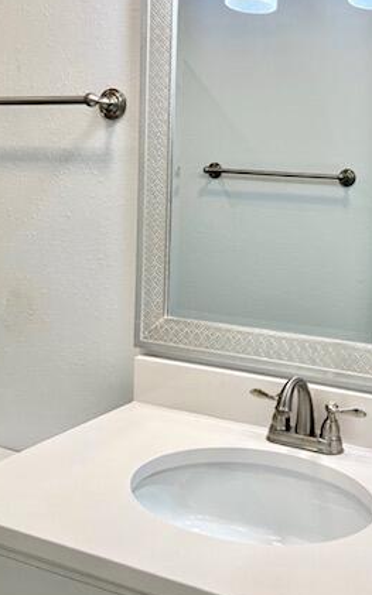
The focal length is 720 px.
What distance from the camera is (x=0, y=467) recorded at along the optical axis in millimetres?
1126

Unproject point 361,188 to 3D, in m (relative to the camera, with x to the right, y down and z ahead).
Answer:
(0.30, -0.19, 1.21)

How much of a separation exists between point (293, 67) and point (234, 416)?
0.65m

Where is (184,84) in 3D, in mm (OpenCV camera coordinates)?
(-3, -407, 1342)

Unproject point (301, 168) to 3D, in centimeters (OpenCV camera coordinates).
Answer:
(21, -23, 126)

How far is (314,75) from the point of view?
4.02 feet

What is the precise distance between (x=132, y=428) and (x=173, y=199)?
0.44m

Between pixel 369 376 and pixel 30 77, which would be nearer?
pixel 369 376

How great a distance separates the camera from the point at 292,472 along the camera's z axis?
1194mm

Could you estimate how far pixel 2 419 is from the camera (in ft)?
5.55

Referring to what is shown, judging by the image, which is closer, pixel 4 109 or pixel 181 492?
pixel 181 492

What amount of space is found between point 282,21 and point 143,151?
0.36 metres

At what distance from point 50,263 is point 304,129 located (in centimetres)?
64

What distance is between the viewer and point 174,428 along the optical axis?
130cm

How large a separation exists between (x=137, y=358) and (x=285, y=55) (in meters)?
0.64

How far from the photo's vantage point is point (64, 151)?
4.94 feet

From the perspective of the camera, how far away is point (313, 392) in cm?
126

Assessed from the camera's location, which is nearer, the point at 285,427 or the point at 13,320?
the point at 285,427

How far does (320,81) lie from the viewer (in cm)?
122

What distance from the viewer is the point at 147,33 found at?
1.35m

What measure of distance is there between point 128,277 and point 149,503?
1.58 ft
